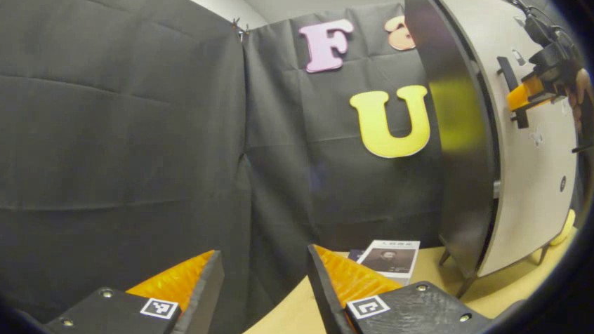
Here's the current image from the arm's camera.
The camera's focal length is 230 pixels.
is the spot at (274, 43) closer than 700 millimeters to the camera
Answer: No
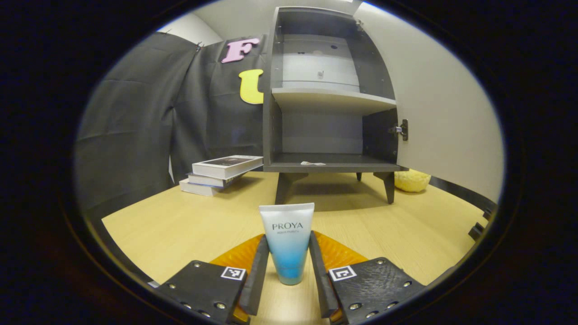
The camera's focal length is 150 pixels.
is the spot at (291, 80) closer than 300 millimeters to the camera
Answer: No
